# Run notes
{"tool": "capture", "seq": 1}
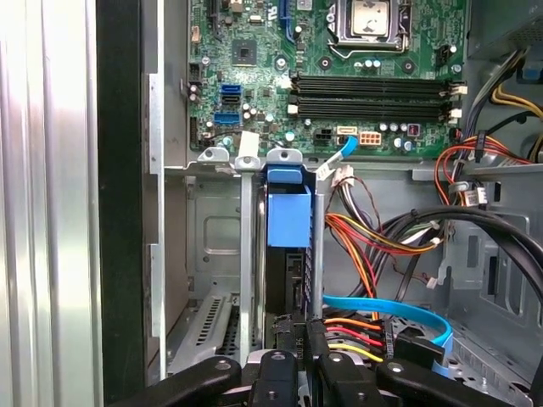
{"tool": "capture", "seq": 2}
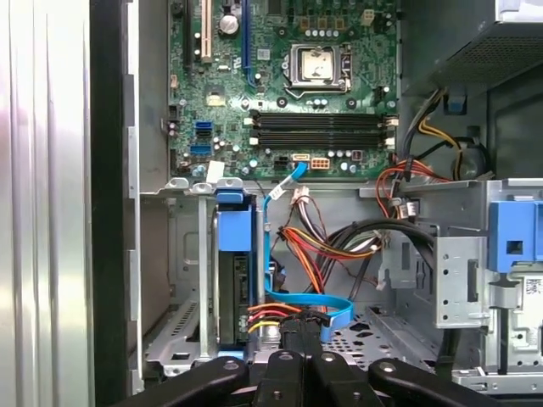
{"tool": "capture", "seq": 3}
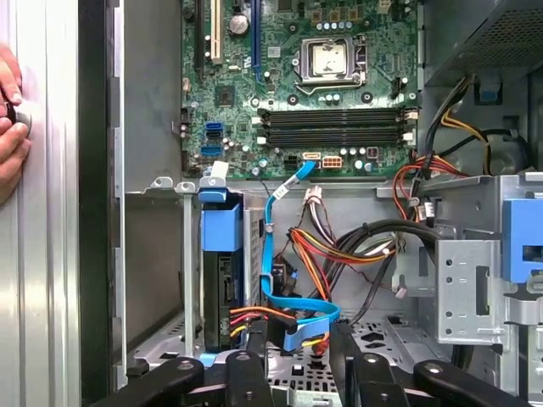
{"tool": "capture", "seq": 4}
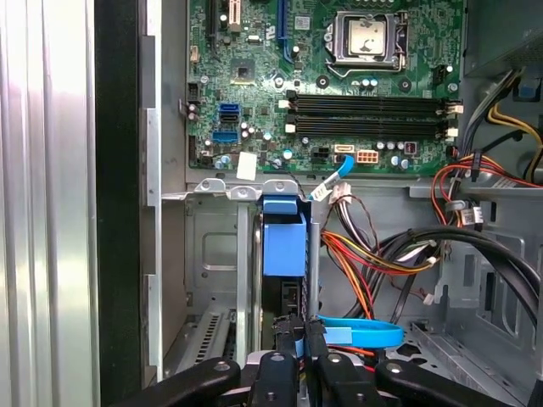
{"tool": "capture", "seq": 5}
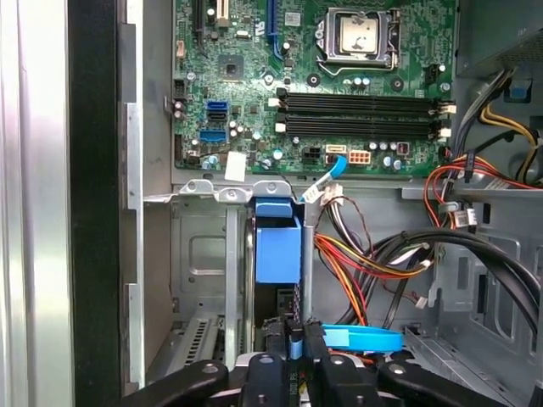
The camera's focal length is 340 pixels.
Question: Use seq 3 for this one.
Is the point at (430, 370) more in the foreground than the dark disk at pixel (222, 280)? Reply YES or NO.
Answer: YES

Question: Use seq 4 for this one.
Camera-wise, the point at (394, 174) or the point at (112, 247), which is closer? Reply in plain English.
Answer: For the point at (394, 174) versus the point at (112, 247), closer to the camera is the point at (112, 247).

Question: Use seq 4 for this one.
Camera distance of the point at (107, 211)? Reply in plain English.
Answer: The distance between the lens and the point at (107, 211) is 14.9 cm.

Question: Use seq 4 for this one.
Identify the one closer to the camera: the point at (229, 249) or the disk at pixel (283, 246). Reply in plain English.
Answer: For the point at (229, 249) versus the disk at pixel (283, 246), closer to the camera is the disk at pixel (283, 246).

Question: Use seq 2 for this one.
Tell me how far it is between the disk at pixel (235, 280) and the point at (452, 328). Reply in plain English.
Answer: The distance of the disk at pixel (235, 280) from the point at (452, 328) is about 15.0 cm.

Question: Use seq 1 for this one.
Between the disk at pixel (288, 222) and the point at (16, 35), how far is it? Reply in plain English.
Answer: A straight line from the point at (16, 35) to the disk at pixel (288, 222) would be 32.9 cm long.

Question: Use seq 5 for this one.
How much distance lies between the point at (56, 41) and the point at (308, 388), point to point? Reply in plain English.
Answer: The point at (308, 388) lies at a distance from the point at (56, 41) of about 34.5 cm.

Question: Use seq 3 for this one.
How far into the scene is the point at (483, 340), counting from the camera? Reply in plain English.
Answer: The photo places the point at (483, 340) at a depth of 19.4 cm.

